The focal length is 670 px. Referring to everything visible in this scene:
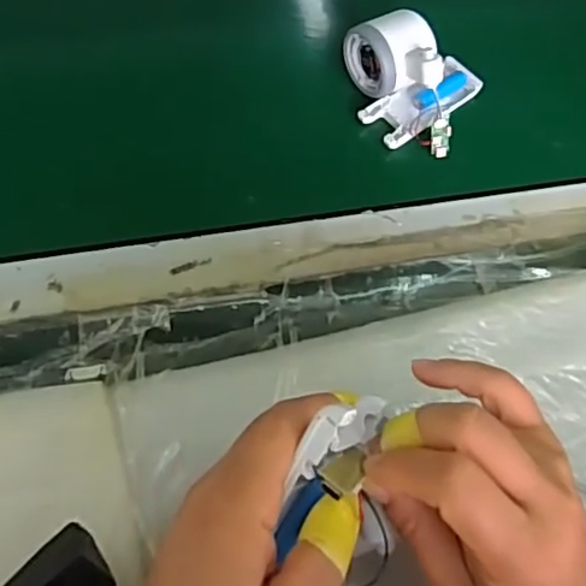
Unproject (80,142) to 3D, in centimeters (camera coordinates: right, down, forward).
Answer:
(-20.5, -14.5, 62.5)

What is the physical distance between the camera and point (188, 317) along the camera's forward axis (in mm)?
439

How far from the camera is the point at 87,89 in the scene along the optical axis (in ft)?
2.010

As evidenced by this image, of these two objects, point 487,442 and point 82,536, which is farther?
point 82,536

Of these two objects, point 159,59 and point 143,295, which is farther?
point 159,59

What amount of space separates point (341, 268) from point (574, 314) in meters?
0.155

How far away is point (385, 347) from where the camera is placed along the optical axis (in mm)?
423

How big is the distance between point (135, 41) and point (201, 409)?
1.221 feet

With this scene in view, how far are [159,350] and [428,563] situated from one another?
203mm

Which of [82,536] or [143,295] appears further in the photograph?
[143,295]

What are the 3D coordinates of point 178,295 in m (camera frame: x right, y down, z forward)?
(-0.074, -0.002, 0.443)

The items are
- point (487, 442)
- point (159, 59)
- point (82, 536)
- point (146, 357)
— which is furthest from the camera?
point (159, 59)

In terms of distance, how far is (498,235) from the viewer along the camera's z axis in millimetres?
470

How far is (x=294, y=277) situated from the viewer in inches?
17.70

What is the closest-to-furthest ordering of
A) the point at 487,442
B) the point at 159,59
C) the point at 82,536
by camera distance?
the point at 487,442, the point at 82,536, the point at 159,59

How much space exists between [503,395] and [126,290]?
0.242 m

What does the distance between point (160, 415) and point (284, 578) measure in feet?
0.522

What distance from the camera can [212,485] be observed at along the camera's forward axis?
0.936 feet

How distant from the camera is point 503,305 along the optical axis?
453mm

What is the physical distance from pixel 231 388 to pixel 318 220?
127mm

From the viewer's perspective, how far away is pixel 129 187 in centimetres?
63.7

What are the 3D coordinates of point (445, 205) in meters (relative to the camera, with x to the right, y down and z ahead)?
(0.112, -0.067, 0.488)

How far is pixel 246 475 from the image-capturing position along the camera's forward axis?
0.917 feet
